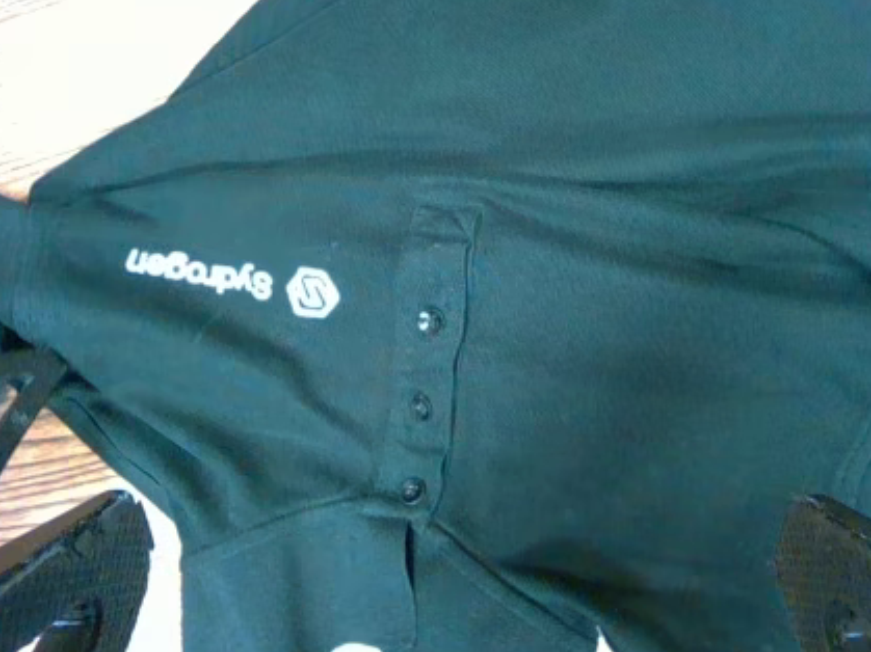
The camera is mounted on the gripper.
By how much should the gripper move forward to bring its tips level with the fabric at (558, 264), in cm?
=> 18.3 cm
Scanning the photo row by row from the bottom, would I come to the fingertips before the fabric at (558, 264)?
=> yes
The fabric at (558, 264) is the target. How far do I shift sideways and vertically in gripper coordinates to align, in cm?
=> right by 3.8 cm, down by 3.7 cm
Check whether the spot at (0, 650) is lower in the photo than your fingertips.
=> yes
